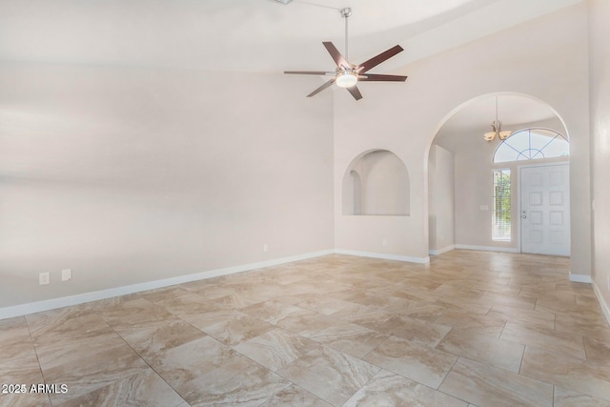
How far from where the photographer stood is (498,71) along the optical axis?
14.5 ft

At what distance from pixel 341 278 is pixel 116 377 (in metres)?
3.07

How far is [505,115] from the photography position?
6242 mm

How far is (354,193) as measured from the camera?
23.8ft

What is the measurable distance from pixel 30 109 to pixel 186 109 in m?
1.73

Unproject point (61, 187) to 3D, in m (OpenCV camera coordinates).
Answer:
(-2.84, -0.19, 3.24)

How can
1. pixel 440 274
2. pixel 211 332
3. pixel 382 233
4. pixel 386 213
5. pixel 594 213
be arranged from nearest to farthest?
pixel 211 332
pixel 594 213
pixel 440 274
pixel 382 233
pixel 386 213

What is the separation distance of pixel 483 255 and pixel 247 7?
6542mm

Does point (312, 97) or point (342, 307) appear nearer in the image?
point (342, 307)

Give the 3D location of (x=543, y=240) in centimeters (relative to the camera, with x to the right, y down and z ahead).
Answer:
(550, 86, 640)

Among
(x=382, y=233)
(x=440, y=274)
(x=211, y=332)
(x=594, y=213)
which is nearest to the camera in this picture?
(x=211, y=332)

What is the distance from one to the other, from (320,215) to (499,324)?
4.08 meters

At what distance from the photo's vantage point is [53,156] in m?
3.19

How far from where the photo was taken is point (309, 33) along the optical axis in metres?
4.07

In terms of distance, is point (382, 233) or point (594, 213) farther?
point (382, 233)

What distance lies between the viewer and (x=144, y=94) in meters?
3.82

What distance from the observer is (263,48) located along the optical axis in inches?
165

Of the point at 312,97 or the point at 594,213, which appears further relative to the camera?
the point at 312,97

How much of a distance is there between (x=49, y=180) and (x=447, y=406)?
4.28 meters

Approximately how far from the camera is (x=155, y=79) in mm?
3932

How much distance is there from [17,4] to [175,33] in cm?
136

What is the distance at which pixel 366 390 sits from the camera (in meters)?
1.67

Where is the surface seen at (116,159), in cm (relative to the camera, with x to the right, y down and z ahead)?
(-244, -57, 360)
